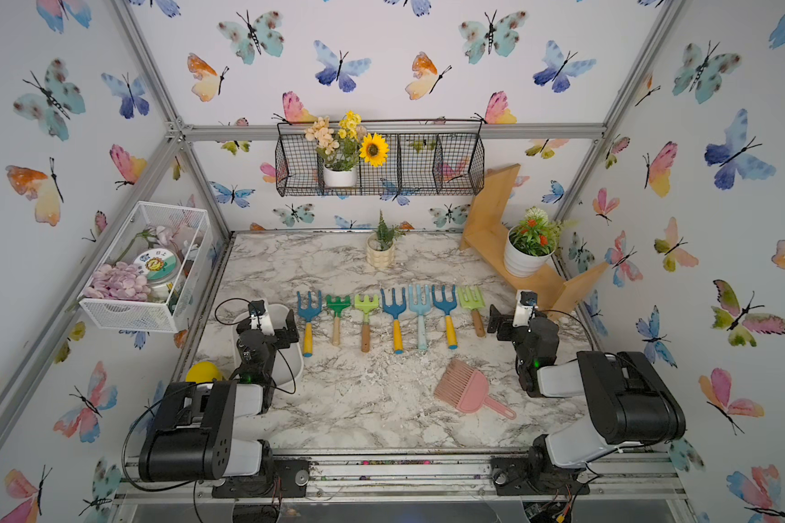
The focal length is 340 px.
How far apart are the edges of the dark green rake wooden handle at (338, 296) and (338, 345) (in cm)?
15.3
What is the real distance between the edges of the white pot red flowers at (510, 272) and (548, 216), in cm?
18.3
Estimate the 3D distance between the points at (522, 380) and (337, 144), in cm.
69.9
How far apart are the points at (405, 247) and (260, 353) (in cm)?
64.7
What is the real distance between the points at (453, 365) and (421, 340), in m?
0.108
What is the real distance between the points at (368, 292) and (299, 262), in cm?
26.4
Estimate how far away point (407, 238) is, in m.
1.222
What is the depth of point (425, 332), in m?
0.975
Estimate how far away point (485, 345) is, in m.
0.962
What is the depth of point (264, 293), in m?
1.074
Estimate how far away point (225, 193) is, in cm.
114.0
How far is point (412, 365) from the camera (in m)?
0.925
